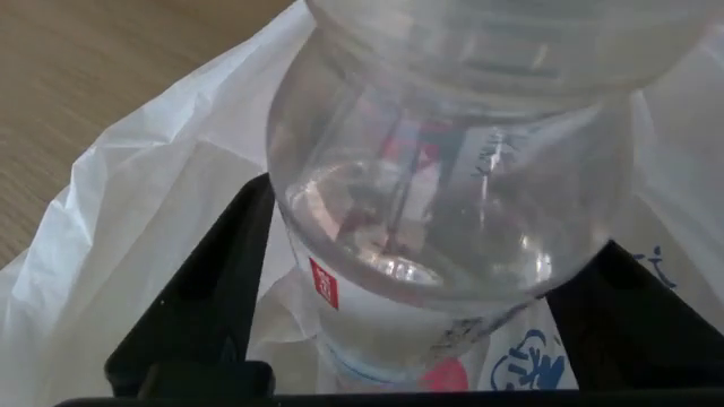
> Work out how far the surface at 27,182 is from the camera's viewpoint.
9.5 inches
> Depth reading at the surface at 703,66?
10.3 inches
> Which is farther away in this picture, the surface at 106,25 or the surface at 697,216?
the surface at 106,25
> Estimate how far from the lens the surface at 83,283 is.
5.9 inches
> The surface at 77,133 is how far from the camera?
10.4 inches
